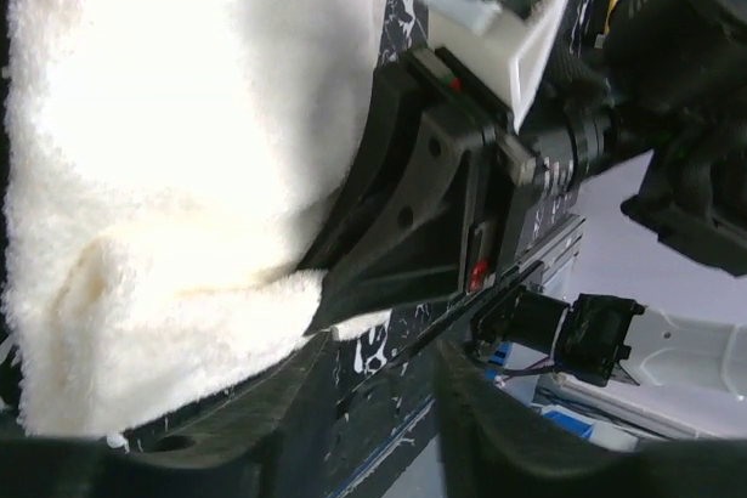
Q1. Quick check: fingertips to the white towel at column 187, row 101, along the approach axis, how far? Reply in plain English.
A1. The white towel: 6.9 cm.

Q2. Compute the lateral displacement of the white towel from the center of the fingertips. Reply in plain English.
A2. About 6.4 cm left.

